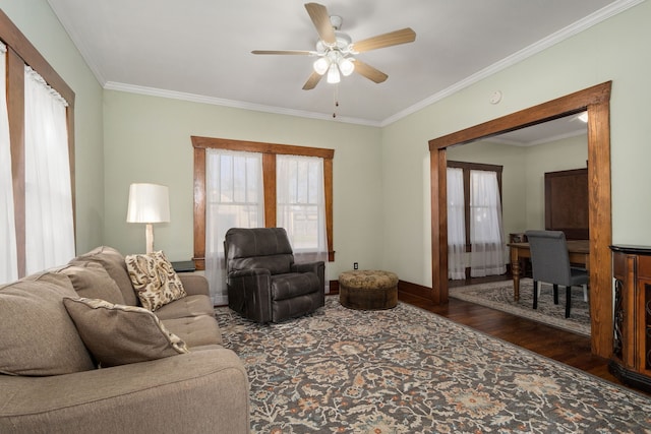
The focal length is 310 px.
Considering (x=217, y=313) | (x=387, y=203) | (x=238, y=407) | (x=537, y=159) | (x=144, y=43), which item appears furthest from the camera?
(x=537, y=159)

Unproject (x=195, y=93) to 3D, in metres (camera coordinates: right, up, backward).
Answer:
(-1.70, 1.63, -4.12)

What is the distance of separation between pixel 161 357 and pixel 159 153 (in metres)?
3.59

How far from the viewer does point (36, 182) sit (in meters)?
2.06

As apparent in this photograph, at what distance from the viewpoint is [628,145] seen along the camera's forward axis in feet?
8.00

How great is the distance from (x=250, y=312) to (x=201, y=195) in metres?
1.78

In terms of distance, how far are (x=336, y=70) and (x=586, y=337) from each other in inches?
134

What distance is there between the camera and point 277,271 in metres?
3.88

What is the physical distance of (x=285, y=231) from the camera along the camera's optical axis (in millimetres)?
4328

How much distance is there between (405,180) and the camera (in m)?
4.93

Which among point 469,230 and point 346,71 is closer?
point 346,71

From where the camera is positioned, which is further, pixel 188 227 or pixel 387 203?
pixel 387 203

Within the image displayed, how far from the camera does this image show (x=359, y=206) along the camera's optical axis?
5.27 metres

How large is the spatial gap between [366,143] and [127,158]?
3520mm

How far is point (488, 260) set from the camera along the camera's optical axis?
6340 mm

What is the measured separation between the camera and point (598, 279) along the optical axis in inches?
102

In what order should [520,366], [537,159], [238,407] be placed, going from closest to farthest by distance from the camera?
[238,407] → [520,366] → [537,159]

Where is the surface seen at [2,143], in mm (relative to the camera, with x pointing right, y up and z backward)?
(-1705, 387, -1660)

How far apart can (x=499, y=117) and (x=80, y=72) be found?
431cm

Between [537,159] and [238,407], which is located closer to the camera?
[238,407]

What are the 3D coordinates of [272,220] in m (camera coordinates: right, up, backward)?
(-0.78, -0.04, -4.59)

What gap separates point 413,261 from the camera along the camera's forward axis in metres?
4.79

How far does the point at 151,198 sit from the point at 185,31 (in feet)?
5.32
